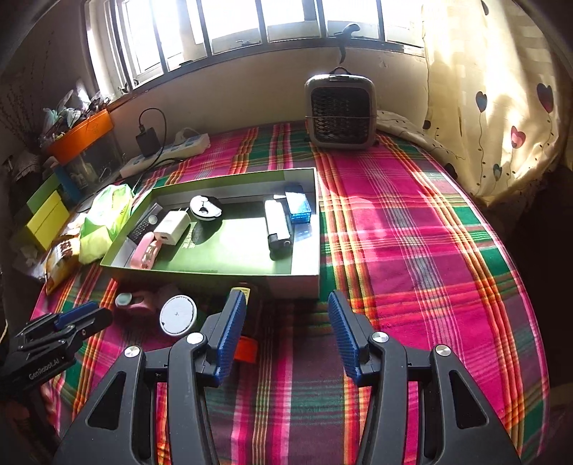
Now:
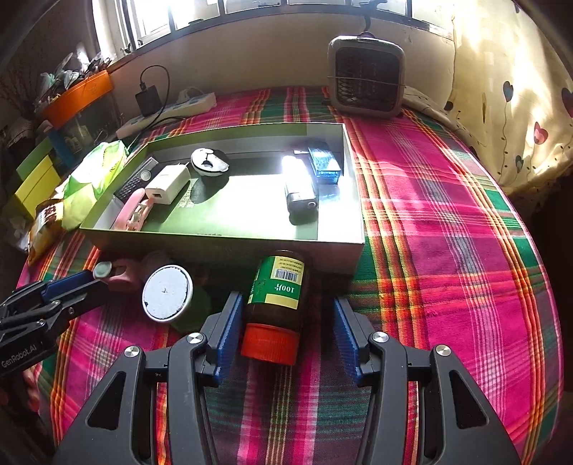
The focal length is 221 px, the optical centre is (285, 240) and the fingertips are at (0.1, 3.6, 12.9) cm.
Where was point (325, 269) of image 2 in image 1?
[295, 296]
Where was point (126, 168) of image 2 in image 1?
[136, 213]
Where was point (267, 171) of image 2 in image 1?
[253, 215]
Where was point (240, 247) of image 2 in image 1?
[231, 282]
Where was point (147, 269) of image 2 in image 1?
[160, 299]
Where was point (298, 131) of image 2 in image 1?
[277, 177]
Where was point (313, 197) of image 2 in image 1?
[288, 237]
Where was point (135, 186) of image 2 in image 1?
[144, 229]
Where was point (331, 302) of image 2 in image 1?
[302, 319]
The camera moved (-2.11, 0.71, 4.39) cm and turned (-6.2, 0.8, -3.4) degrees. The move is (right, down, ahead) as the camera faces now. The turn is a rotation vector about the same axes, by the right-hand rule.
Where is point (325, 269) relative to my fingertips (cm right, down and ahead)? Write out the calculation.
Same point in image 1: (295, 296)
Lens distortion: small
Corrected for the turn = (295, 296) rotated by (6.2, -0.8, 3.4) degrees = (289, 272)
Parallax in x = 289 − 325 = -36 px
Pixels from centre = 289 − 285 = 4 px
Depth = (focal length × move right − pixels from centre × move ahead) ÷ parallax = (221 × (-2.11) − 4 × 4.39) ÷ (-36) = (-466.31 − 17.56) ÷ (-36) = -483.87 ÷ (-36) = 13.4 cm
Right of the camera = (x − centre x) × depth ÷ focal length = (325 − 285) × 13.4 ÷ 221 = 2.4 cm
Down from the camera = (y − centre y) × depth ÷ focal length = (269 − 240) × 13.4 ÷ 221 = 1.8 cm
Offset = (right, down, depth) − fingertips = (2.4, 1.8, 13.4) − (0.1, 3.6, 12.9) = (2.3, -1.8, 0.5) cm
Between the fingers? maybe
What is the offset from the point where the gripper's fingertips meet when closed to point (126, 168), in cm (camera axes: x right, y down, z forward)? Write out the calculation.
Same point in image 1: (136, 213)
Lens distortion: too large to triangulate
Depth by eye ≈ 19.8 cm
Right of the camera ≈ -18.4 cm
Down from the camera ≈ -8.3 cm
Offset = (right, down, depth) − fingertips = (-18.4, -8.3, 19.8) − (0.1, 3.6, 12.9) = (-18.5, -11.9, 6.9) cm
Between the fingers? no
